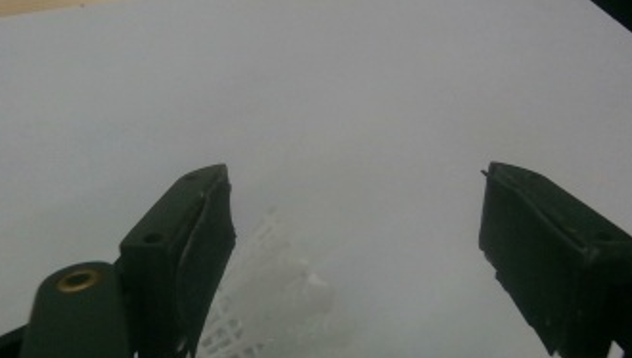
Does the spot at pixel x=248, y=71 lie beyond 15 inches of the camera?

no

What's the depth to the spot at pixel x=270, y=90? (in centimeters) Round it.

Somewhere near 24 centimeters.

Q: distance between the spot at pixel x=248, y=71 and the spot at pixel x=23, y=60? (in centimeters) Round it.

Close to 12 centimeters.

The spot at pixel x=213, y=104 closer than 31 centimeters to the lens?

yes

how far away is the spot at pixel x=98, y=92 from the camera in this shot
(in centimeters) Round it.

About 21 centimeters.

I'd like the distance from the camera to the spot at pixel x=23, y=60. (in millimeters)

Close to 217 millimeters.

